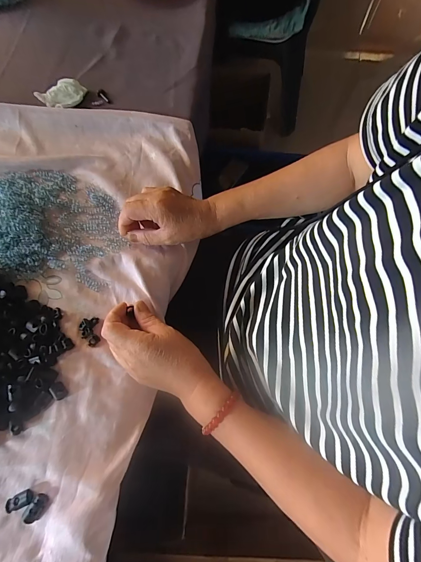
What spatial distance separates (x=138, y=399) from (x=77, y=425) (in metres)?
0.075

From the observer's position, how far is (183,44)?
0.578 meters

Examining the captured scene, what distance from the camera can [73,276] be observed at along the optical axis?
1.349ft

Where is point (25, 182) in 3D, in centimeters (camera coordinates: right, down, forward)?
(-28.9, -15.4, 45.5)

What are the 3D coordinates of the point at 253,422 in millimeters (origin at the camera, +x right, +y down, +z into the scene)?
(43, 145, 309)

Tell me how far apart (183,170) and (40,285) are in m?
0.283

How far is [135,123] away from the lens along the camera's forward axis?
49.9cm

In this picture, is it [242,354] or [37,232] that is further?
[37,232]

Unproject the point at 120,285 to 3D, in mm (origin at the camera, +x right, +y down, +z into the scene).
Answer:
(-126, 7, 411)

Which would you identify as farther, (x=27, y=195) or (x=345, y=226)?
(x=27, y=195)

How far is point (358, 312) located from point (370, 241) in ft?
0.193

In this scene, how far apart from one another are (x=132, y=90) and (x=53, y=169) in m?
0.207

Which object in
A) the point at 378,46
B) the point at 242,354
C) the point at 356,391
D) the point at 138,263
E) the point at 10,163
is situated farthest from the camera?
the point at 378,46

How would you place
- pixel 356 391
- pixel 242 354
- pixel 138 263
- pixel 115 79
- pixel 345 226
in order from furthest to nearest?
pixel 115 79 → pixel 138 263 → pixel 242 354 → pixel 345 226 → pixel 356 391

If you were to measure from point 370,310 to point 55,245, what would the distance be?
400 millimetres

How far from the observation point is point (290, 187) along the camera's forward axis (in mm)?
398

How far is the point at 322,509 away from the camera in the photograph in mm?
268

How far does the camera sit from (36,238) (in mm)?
415

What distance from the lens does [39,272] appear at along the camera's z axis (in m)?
0.413

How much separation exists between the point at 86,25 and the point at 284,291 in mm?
670

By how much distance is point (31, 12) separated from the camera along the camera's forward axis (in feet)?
1.932

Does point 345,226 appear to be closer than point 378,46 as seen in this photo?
Yes

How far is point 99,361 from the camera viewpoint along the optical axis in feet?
1.233
